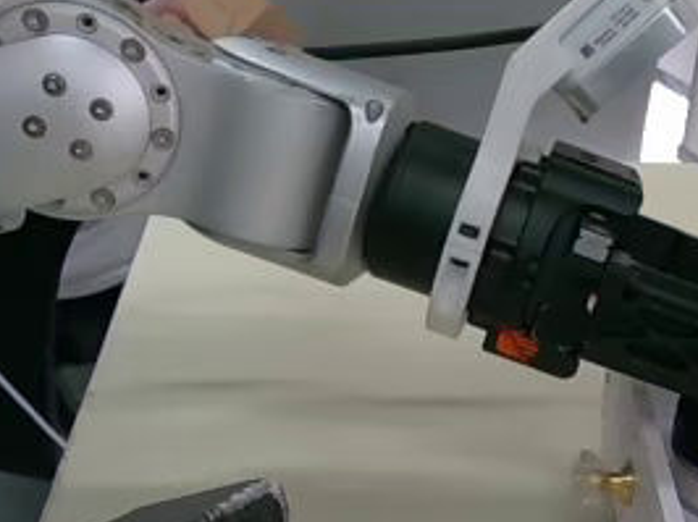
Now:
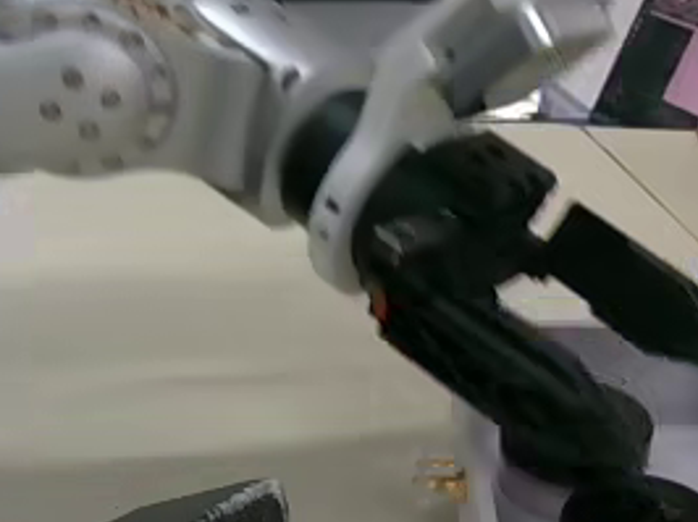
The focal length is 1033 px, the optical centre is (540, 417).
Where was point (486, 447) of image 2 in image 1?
[646, 432]
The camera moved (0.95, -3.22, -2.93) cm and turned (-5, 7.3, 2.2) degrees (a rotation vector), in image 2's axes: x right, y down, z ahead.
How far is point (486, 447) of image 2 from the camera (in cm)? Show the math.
Same point in image 1: (646, 432)
Lens distortion: small
Without the rotation = (646, 432) rotated by (5, -7.3, -2.2) degrees = (513, 340)
Disparity in y = 340 - 447 = -107 px
Pixels from centre = 340 - 417 = -77 px
Depth = (focal length * move down - pixels from centre * move ahead) / disparity = (1033 * (-3.22) - (-77) * (-2.93)) / (-107) = (-3326.26 - 225.61) / (-107) = -3551.87 / (-107) = 33.2 cm
